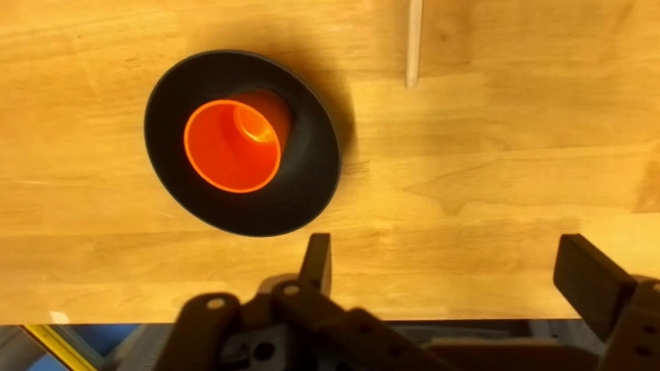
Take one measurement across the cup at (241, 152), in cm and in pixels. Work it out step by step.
Actual size ≈ 8.2 cm
Edges: (231, 95), (248, 192)
Size in the image = √((248 − 231)² + (192 − 95)²) = 98 px
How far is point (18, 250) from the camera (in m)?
0.525
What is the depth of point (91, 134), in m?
0.436
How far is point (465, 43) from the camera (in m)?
0.361
